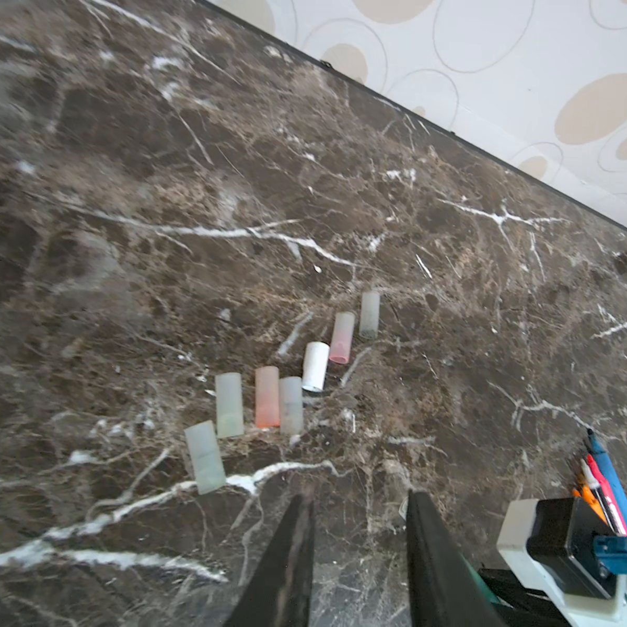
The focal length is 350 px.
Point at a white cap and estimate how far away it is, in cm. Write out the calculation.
Pixel: (317, 351)
Edge pixels: (310, 391), (318, 342)
Size in the image = √((318 - 310)² + (391 - 342)²) = 50 px
True size ≈ 3.3 cm
Distance from the camera = focal length · true size / size in the image = 350 · 3.3 / 50 = 23.1 cm
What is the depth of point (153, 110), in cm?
26.0
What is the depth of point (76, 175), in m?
0.22
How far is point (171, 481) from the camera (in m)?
0.20
